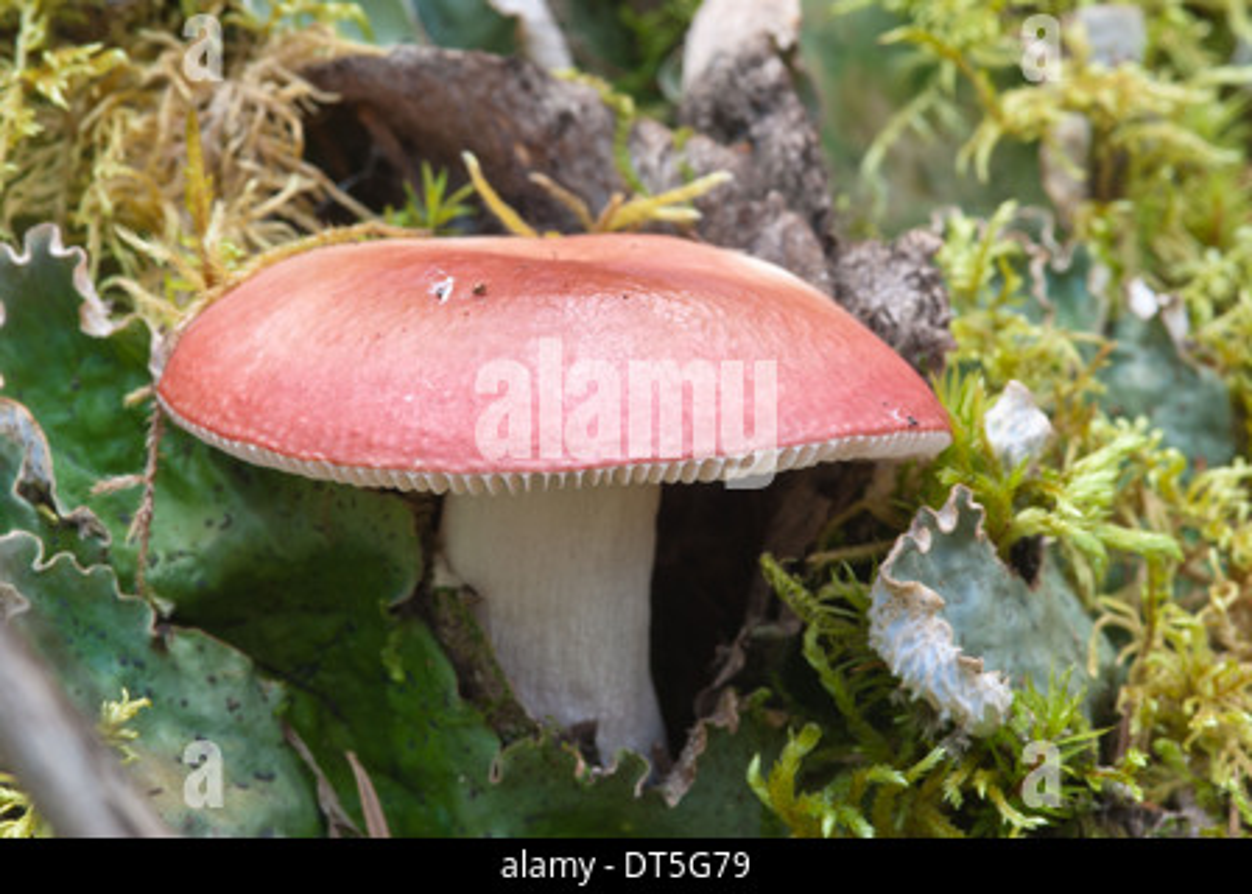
Along the camera's viewing axis, how much farther is the white mushroom stem @ (568,602) than the mushroom @ (543,420)? Answer: 34 mm
Along the camera's viewing axis, how much farther is pixel (767,82) than pixel (412,350)? Answer: 64 mm
Along the camera's viewing axis, how much farther is pixel (280,135) than pixel (736,305)? Answer: 50 mm
